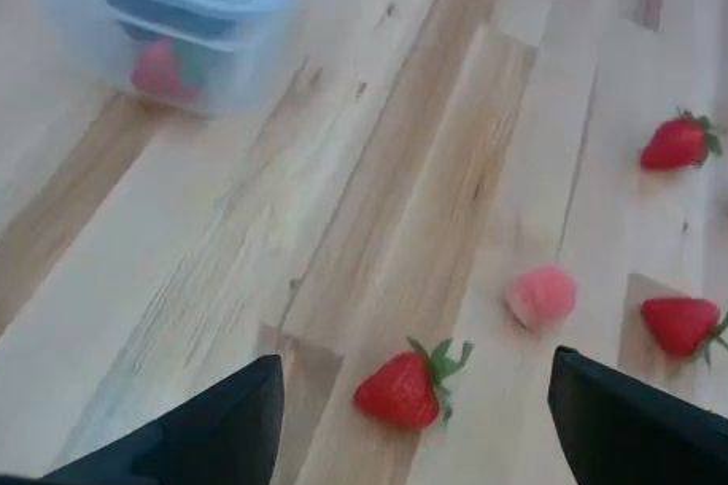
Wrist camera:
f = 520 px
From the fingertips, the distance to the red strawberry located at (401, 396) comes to 9.9 cm.
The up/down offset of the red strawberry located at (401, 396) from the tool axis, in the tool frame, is 5.6 cm down.
